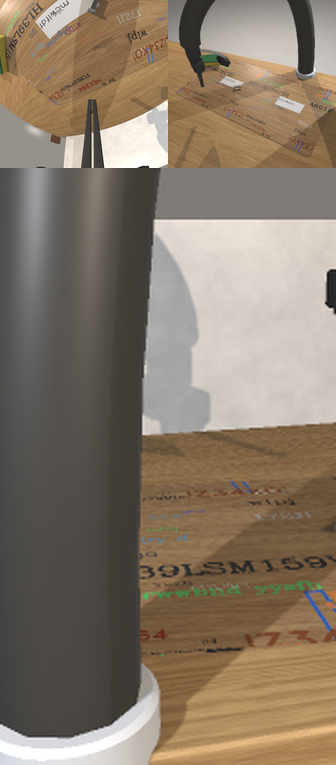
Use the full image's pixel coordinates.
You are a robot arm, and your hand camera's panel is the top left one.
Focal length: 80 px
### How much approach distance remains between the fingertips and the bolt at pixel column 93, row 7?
2.3 inches

